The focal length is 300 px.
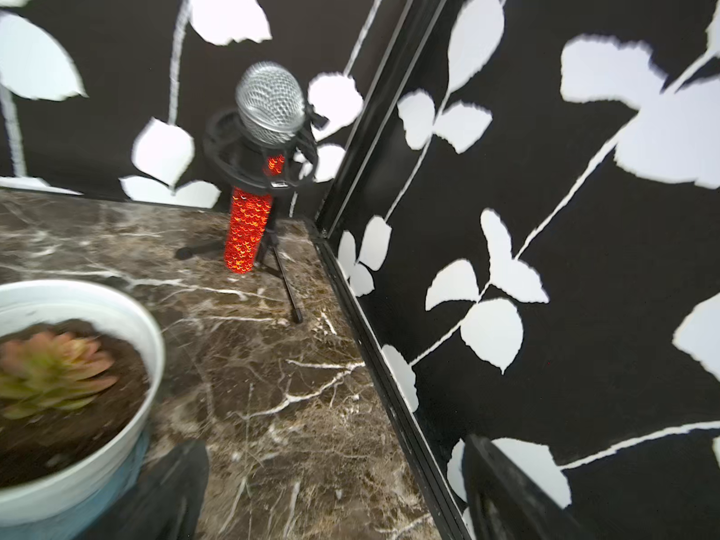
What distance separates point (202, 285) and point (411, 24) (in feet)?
1.468

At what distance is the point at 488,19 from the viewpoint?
0.387m

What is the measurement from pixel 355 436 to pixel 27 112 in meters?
0.530

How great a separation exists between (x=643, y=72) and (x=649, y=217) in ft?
0.374

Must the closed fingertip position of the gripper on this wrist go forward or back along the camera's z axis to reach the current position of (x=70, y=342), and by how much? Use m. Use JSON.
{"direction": "forward", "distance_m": 0.087}

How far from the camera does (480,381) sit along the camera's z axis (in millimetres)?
394

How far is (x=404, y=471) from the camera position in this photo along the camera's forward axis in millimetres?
356

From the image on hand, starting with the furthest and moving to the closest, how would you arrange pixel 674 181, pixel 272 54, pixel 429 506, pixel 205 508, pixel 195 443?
pixel 272 54, pixel 429 506, pixel 674 181, pixel 205 508, pixel 195 443

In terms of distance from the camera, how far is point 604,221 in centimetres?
30.2

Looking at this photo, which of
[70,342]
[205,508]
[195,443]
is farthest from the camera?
[205,508]

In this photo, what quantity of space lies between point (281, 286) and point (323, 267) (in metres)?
0.103

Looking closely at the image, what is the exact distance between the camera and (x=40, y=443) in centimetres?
15.9

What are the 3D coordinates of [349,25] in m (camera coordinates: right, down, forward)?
(-0.016, -0.312, 0.423)

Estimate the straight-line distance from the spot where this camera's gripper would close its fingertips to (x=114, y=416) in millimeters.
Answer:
185

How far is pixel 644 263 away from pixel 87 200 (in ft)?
2.066

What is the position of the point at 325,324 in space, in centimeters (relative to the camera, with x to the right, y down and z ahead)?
(-5.3, 7.6, 44.8)

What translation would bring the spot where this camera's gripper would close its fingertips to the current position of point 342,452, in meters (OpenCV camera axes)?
(-0.012, 0.138, 0.241)

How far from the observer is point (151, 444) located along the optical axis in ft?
0.825

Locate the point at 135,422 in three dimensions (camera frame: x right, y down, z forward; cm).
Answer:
(-13.3, 8.4, 16.4)

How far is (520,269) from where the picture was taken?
35.9 centimetres

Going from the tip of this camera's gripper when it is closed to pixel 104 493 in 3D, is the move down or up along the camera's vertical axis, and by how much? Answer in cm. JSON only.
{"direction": "down", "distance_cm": 10.6}

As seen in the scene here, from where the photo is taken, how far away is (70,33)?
0.300 m

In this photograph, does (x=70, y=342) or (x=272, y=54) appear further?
(x=272, y=54)

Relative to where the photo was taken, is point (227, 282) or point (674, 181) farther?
point (227, 282)

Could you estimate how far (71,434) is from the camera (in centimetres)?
16.9

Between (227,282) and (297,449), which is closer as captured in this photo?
(297,449)

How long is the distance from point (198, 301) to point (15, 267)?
0.185 meters
